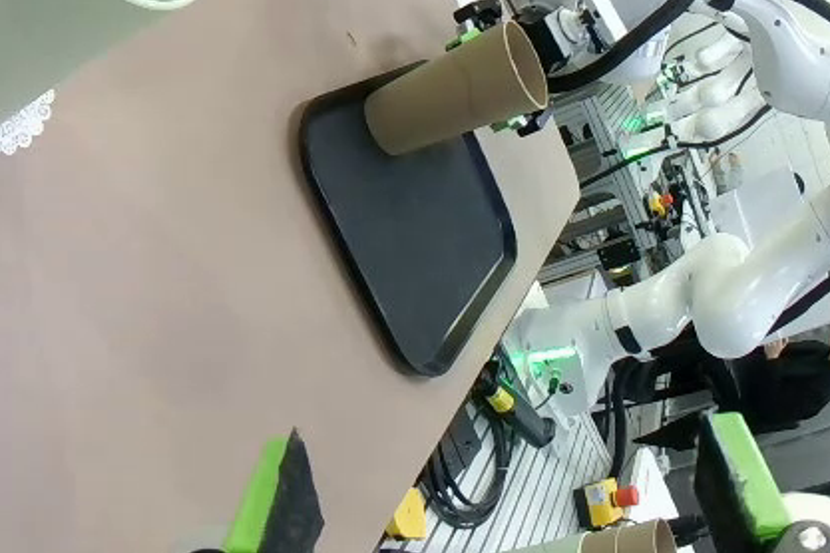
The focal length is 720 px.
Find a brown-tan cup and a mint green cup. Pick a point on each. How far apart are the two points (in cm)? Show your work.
Brown-tan cup: at (488, 82), depth ≈ 60.2 cm
Mint green cup: at (0, 48), depth ≈ 23.1 cm
Gap across the image ≈ 18.4 cm
Depth gap = 60.2 − 23.1 = 37.1 cm
Total distance = √(gap across the image² + depth gap²) = √(18.4² + 37.1²) = 41.4 cm
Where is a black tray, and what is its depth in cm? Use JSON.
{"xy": [422, 225], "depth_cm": 69.3}
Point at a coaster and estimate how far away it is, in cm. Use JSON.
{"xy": [6, 138], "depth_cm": 30.6}
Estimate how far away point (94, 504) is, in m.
0.289
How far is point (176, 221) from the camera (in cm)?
40.8
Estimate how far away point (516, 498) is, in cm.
96.9
